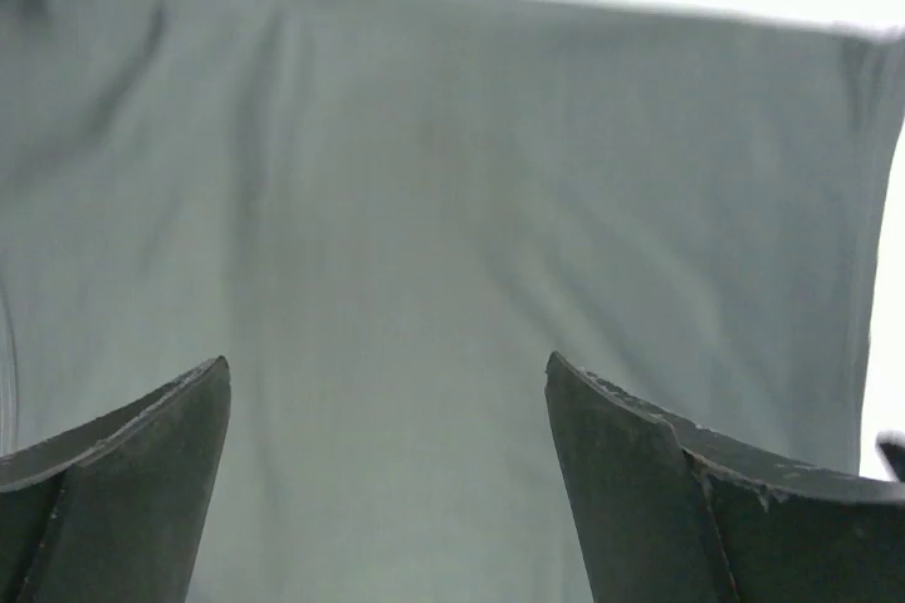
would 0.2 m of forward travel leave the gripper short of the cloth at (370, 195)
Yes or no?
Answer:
no
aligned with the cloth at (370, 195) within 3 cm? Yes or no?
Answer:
no
